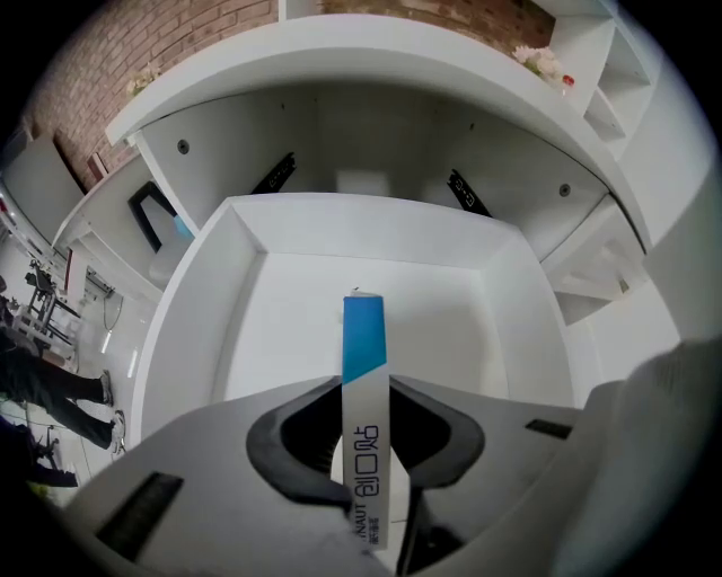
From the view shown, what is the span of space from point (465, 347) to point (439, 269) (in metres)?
0.106

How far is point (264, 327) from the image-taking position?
167 millimetres

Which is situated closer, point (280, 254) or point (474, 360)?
point (474, 360)

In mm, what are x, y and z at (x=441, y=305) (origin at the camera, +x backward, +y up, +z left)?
(-194, -19, -95)

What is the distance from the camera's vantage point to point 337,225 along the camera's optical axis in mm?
176

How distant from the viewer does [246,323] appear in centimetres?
16.7

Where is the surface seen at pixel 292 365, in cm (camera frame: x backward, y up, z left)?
(-15.2, -7.4, 6.9)

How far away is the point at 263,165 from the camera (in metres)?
0.226

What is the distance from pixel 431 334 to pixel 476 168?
318mm

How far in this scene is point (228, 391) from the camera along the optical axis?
0.132m

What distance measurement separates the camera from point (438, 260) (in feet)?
0.705

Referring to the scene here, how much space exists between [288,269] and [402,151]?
0.411m

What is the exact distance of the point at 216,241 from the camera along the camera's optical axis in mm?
133

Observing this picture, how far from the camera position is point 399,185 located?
1.432ft

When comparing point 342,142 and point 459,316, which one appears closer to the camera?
point 459,316

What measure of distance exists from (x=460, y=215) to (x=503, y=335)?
0.491 feet
